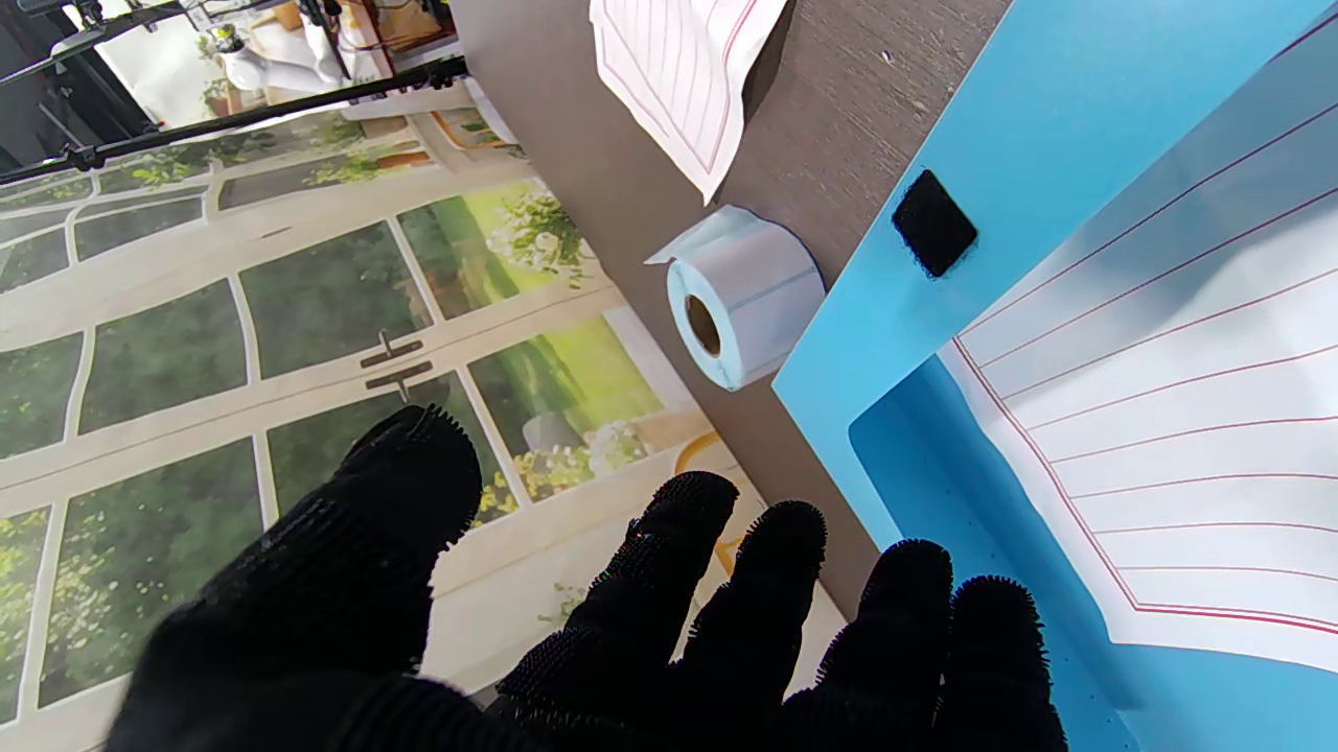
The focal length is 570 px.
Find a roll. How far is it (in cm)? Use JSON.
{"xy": [736, 303], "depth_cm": 31.1}
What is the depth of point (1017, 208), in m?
0.137
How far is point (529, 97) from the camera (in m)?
0.696
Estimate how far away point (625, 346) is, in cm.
66.0
